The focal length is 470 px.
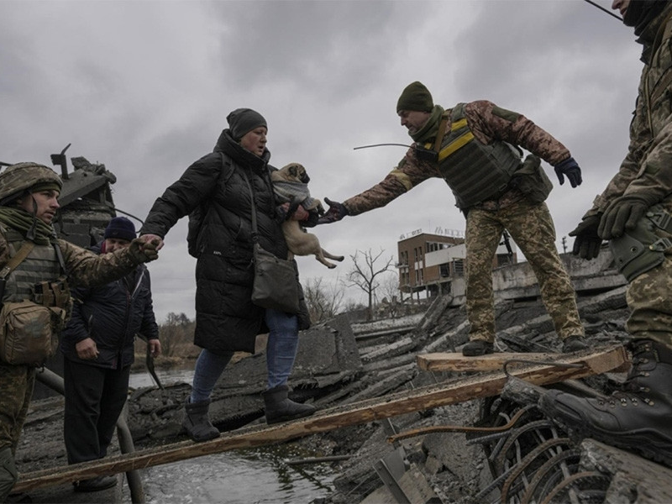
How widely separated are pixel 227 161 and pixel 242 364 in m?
5.91

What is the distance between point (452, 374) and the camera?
4.68 meters

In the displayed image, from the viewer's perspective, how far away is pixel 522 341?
4937mm

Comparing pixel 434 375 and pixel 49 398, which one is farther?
pixel 49 398

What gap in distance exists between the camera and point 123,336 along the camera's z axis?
3.95 m

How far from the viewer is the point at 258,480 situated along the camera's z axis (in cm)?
460

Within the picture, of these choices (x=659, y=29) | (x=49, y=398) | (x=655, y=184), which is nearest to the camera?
(x=655, y=184)

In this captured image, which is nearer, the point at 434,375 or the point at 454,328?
the point at 434,375

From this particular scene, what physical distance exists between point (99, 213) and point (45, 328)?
6589 millimetres

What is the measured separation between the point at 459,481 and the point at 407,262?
6122cm

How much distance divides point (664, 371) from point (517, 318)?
6.72m

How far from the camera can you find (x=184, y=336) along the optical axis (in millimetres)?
50064

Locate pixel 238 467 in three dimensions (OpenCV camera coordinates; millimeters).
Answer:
(-1087, 2414, 5221)

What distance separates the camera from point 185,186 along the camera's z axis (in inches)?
125

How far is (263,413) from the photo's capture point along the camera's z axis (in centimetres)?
756

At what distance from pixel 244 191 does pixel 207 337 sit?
1.05 m

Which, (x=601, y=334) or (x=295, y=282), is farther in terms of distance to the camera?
(x=601, y=334)

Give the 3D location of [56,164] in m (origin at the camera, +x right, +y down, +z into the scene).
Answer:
(-4.50, -1.41, 7.50)

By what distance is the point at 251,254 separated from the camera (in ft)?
10.7

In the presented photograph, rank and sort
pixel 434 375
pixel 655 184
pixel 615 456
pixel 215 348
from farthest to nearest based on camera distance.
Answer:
1. pixel 434 375
2. pixel 215 348
3. pixel 655 184
4. pixel 615 456

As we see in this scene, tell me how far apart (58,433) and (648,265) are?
21.9ft

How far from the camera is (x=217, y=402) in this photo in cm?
754

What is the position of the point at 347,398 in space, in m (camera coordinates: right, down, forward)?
(0.18, 2.32, 7.37)
